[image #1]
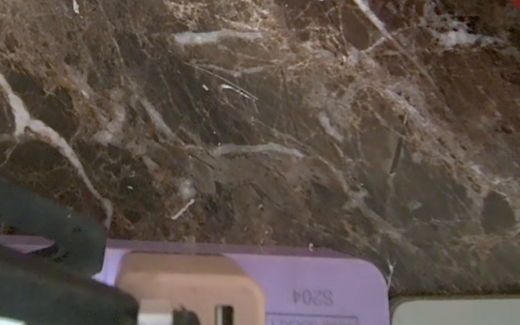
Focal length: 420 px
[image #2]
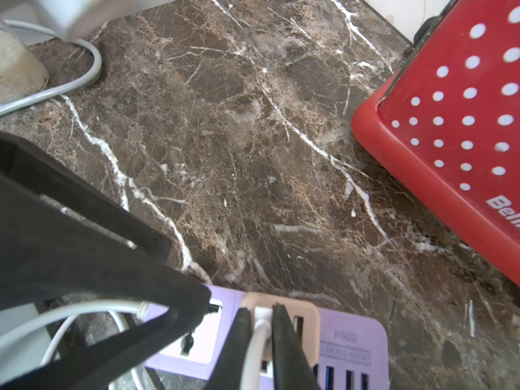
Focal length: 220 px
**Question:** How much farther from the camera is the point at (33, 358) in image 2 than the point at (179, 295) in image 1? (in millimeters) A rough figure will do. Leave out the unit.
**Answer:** 35

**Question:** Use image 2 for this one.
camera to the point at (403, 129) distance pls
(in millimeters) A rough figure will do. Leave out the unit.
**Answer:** 181

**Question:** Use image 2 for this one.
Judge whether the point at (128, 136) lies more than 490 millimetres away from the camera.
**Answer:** Nope

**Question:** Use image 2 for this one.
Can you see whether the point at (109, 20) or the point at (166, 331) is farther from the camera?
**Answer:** point at (109, 20)

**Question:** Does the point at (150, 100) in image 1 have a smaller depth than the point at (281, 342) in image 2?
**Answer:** Nope

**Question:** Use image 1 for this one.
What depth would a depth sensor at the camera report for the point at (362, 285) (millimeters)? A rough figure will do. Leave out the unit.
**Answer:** 166

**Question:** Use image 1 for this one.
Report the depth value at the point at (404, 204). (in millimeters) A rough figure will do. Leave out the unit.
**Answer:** 215

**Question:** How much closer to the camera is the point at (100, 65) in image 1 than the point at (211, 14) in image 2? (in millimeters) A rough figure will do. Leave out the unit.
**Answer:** 120

